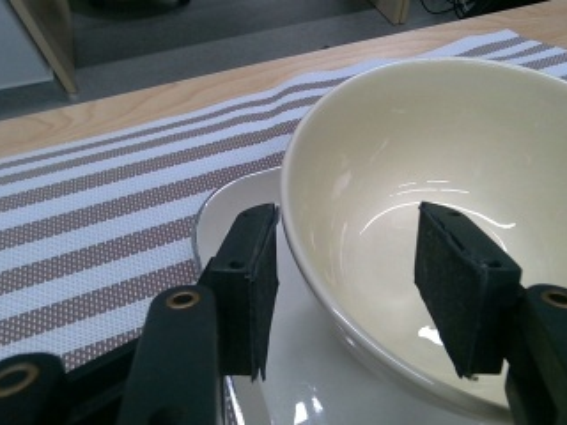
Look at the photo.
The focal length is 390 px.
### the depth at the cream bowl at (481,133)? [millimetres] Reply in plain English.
Approximately 145 mm.

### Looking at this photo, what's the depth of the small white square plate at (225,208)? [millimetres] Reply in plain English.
172 mm or so.

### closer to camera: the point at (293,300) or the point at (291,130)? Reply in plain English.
The point at (293,300) sits closer.

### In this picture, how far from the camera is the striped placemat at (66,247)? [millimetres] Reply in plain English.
It's about 179 mm away.

